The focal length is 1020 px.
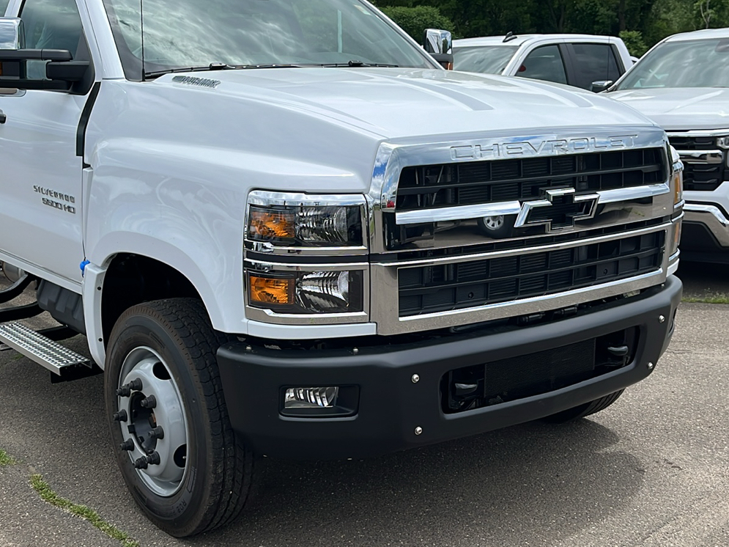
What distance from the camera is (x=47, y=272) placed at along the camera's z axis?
4.53m

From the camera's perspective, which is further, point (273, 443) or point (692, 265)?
point (692, 265)

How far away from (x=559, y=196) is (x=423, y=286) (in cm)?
57

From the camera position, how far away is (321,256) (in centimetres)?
298

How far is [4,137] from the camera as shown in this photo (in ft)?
15.2

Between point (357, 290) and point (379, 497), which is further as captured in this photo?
point (379, 497)

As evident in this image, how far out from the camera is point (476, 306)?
10.7 ft

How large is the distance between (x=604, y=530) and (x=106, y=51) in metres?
2.62

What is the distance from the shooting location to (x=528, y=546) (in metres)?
3.55

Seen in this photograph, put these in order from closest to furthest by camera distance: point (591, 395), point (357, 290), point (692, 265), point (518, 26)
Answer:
point (357, 290), point (591, 395), point (692, 265), point (518, 26)

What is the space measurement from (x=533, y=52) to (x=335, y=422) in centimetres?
895

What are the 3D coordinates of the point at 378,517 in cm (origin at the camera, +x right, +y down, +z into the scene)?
(5, 90, 378)

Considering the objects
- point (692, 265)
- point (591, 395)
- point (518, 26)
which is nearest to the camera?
point (591, 395)

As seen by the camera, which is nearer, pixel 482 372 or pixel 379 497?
pixel 482 372

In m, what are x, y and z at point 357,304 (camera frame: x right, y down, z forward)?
(-0.02, 0.09, 3.02)

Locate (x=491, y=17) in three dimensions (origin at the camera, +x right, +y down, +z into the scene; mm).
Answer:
(7608, -15382, 61733)

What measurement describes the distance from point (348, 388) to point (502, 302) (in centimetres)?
61

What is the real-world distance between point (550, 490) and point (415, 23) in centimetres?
4898

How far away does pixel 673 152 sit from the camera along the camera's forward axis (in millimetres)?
3936

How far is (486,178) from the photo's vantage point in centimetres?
320

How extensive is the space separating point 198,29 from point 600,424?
253 centimetres

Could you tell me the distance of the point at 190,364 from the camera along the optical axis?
3227 mm

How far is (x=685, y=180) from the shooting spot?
7.17 metres
